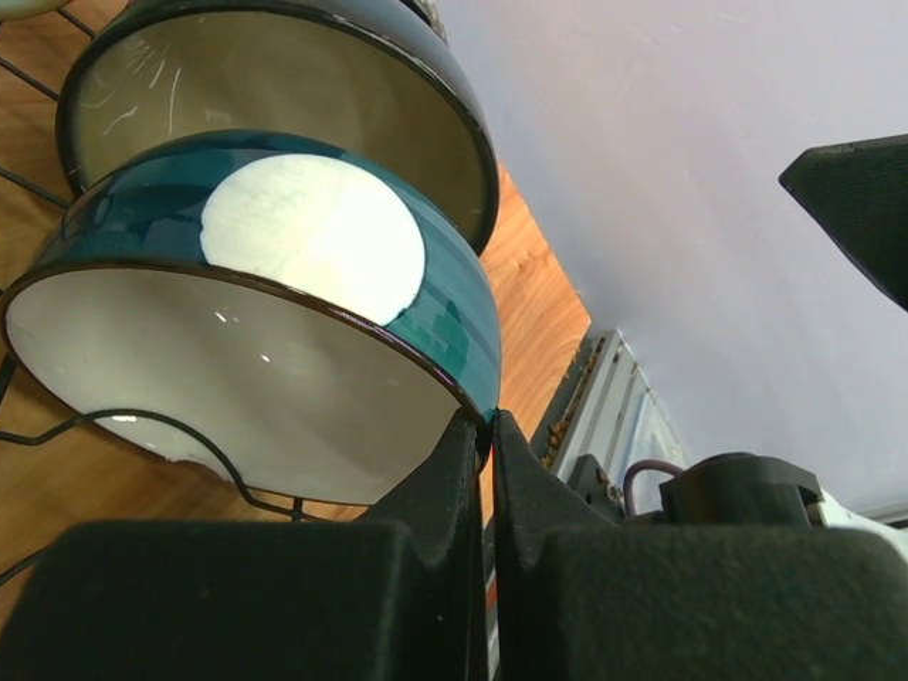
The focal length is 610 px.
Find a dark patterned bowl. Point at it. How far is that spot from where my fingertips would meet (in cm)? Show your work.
Where the fingertips would meet: at (485, 423), depth ≈ 14.9 cm
Dark patterned bowl: at (205, 332), depth ≈ 17.8 cm
Ahead = object depth − fingertip depth = 17.8 − 14.9 = 2.9 cm
Right of the fingertips ≈ -8.2 cm
Down from the fingertips ≈ -2.3 cm
Straight-line distance = √(ahead² + right² + down²) = √(2.9² + (-8.2)² + (-2.3)²) = 9.0 cm
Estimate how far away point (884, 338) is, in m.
0.56
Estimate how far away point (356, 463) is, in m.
0.19
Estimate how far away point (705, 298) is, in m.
0.59
